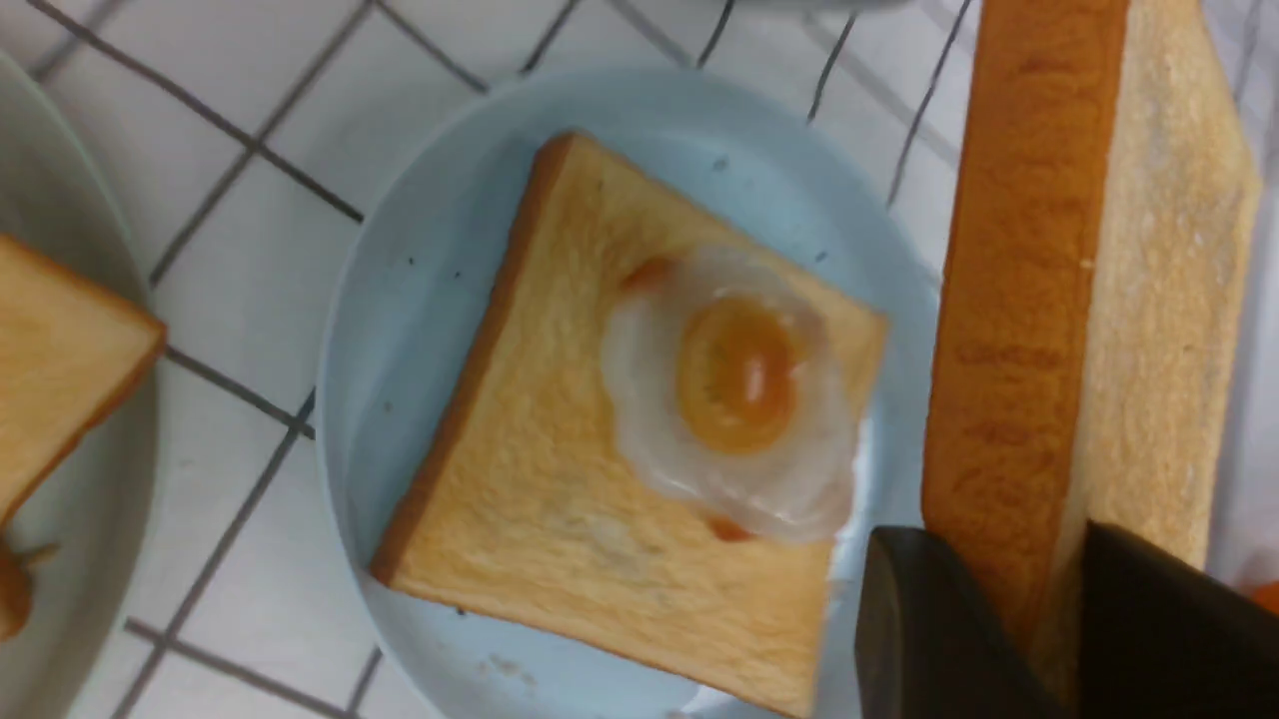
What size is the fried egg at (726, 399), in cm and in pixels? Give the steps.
True span ~ 7.5 cm
Edge pixels: (700, 250), (751, 534)
Apparent span = sqrt((751 - 700)**2 + (534 - 250)**2) = 289 px
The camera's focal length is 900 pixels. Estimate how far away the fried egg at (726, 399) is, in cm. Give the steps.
Depth = focal length * true span / apparent span = 900 * 7.5 / 289 = 23.4 cm
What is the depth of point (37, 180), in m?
0.173
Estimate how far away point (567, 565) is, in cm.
20.4
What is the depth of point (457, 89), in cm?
23.1
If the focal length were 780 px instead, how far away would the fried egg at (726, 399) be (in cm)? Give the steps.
Depth = focal length * true span / apparent span = 780 * 7.5 / 289 = 20.2 cm
